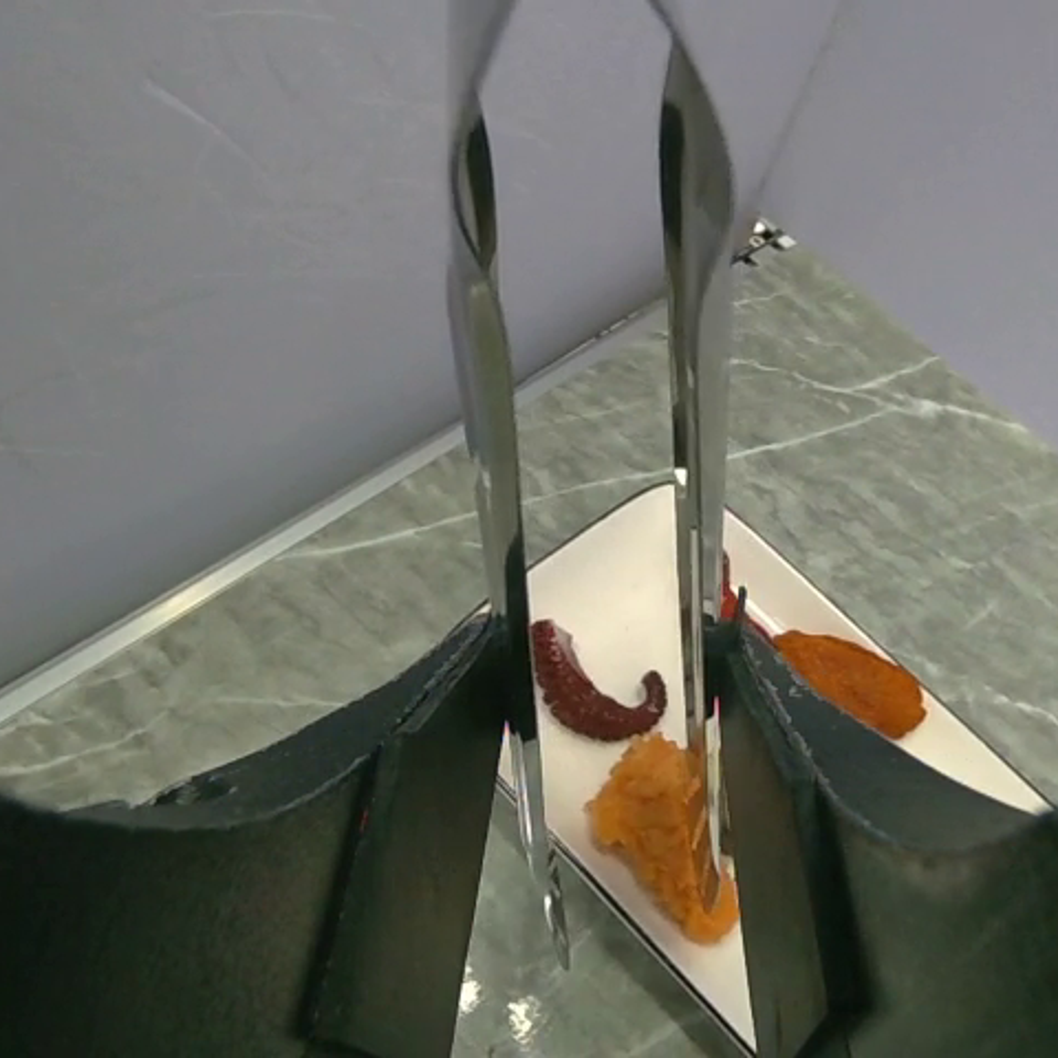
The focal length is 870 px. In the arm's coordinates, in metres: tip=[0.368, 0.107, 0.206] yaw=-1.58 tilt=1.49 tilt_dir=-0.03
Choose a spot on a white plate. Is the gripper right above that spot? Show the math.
White plate: pixel (602, 585)
Where the gripper would land: (479, 887)
Offset right in the picture ~ 0.033 m
Offset up in the picture ~ 0.115 m
Picture right, in the arm's axes = (cos(yaw), sin(yaw)) = (cos(-1.58), sin(-1.58)) = (-0.009, -1.000)
Picture up, in the arm's axes = (-sin(yaw), cos(yaw)) = (1.000, -0.009)
Move = offset right * picture right + offset up * picture up = 0.033 * (-0.009, -1.000) + 0.115 * (1.000, -0.009) = (0.115, -0.034) m
New position = tip + move = (0.368, 0.107) + (0.115, -0.034) = (0.483, 0.073) m
Distance to move = sqrt(0.115**2 + (-0.034)**2) = 0.120 m
Lined up (within 0.02 m)? 0.120 >= 0.02, so no
